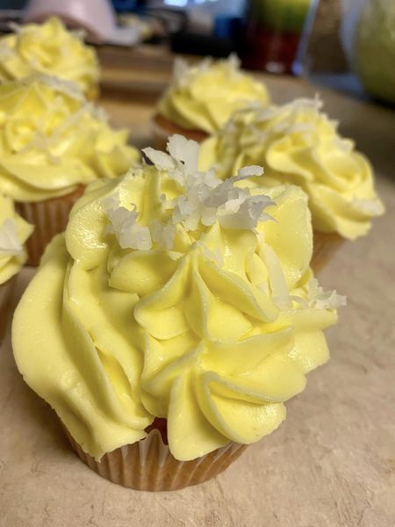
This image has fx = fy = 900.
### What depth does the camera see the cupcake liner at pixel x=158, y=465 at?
about 0.275m

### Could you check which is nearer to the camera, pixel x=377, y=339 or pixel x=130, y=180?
pixel x=130, y=180

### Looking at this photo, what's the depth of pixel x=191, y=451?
about 0.256m

